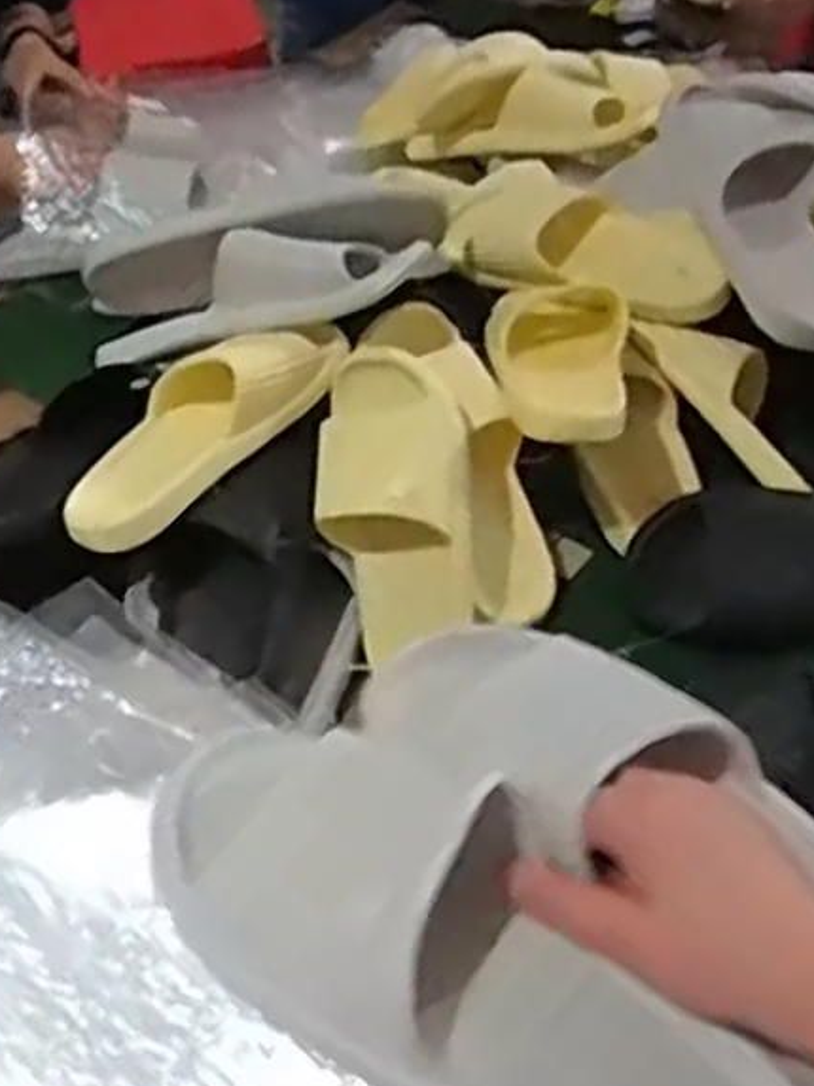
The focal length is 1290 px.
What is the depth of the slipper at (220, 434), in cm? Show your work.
Opposite edges: (74, 541), (332, 328)
Physical span across the view ≈ 24.2 cm
Span in pixels = √((332 − 74)² + (541 − 328)²) = 335 px
Depth = focal length × physical span / span in pixels = 1290 × 24.2 / 335 = 93.2 cm
